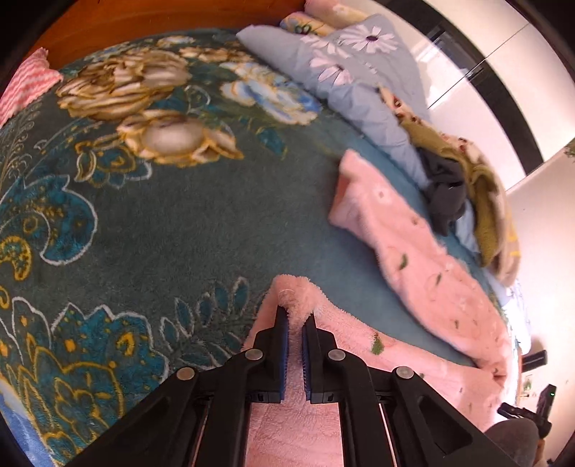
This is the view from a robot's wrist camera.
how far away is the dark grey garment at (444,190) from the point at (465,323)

23.6 cm.

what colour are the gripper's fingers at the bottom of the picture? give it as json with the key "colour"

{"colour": "black"}

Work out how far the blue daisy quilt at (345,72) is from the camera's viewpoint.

32.3 cm.

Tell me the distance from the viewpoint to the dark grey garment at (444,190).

31.8 cm.

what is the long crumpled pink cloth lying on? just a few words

on the bed

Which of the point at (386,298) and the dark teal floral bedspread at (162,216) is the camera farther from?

The point at (386,298).

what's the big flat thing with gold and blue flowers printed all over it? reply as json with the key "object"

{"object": "bedspread"}

